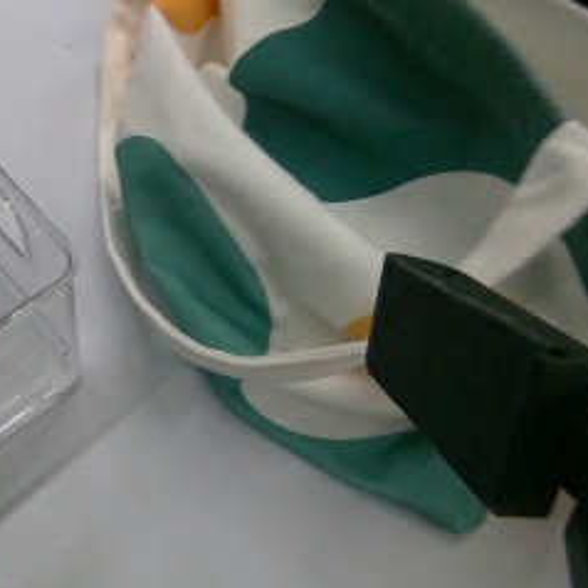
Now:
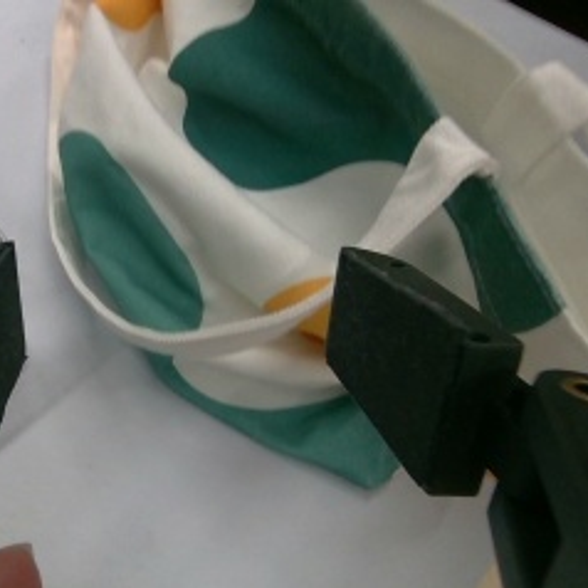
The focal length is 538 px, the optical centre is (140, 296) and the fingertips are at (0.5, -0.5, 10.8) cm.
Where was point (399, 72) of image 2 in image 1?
[506, 72]
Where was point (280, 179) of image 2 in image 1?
[351, 190]
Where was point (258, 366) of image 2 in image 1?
[337, 394]
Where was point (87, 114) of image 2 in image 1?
[149, 119]
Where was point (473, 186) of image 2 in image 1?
out of view
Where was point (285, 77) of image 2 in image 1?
[359, 81]
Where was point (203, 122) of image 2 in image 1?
[267, 129]
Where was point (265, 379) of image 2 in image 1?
[341, 407]
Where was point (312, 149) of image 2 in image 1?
[388, 158]
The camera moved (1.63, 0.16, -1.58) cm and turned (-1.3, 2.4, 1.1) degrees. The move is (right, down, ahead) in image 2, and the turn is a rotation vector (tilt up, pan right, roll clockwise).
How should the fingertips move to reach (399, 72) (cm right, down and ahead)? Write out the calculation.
In image 1: (506, 72)
Lens distortion: small
With the camera's turn undone = (506, 72) rotated by (1.3, -2.4, -1.1) degrees = (473, 57)
Shift in x = 473 - 399 = 74 px
Pixels from centre = 473 - 140 = 333 px
Depth = (focal length * move right - pixels from centre * move ahead) / shift = (538 * 1.63 - 333 * (-1.58)) / 74 = (876.94 - (-526.14)) / 74 = 1403.08 / 74 = 19.0 cm
Right of the camera: about 9.2 cm
Down from the camera: about -8.0 cm
Offset = (right, down, depth) - fingertips = (9.2, -8.0, 19.0) - (0.5, -0.5, 10.8) = (8.7, -7.5, 8.2) cm
Between the fingers? no
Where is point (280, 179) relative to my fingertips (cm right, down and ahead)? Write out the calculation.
In image 1: (351, 190)
Lens distortion: small
With the camera's turn undone = (351, 190) rotated by (1.3, -2.4, -1.1) degrees = (324, 175)
Shift in x = 324 - 280 = 44 px
Pixels from centre = 324 - 140 = 184 px
Depth = (focal length * move right - pixels from centre * move ahead) / shift = (538 * 1.63 - 184 * (-1.58)) / 44 = (876.94 - (-290.72)) / 44 = 1167.66 / 44 = 26.5 cm
Right of the camera = (x - centre x) * depth / focal length = (280 - 140) * 26.5 / 538 = 6.9 cm
Down from the camera = (y - centre y) * depth / focal length = (179 - 296) * 26.5 / 538 = -5.8 cm
Offset = (right, down, depth) - fingertips = (6.9, -5.8, 26.5) - (0.5, -0.5, 10.8) = (6.4, -5.3, 15.7) cm
Between the fingers? no
